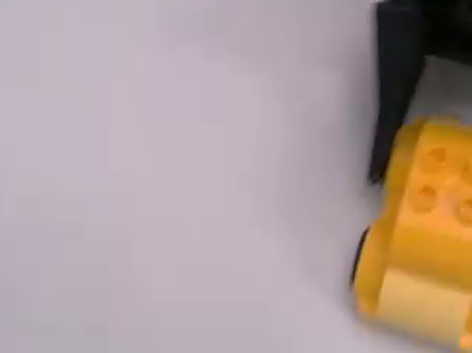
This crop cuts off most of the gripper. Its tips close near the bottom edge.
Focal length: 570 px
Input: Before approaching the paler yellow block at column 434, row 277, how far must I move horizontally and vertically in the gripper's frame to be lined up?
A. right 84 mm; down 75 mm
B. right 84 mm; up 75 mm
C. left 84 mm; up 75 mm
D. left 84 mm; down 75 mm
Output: A.
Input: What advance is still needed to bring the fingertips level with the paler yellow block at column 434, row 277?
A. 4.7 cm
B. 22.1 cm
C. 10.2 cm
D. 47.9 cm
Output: C.
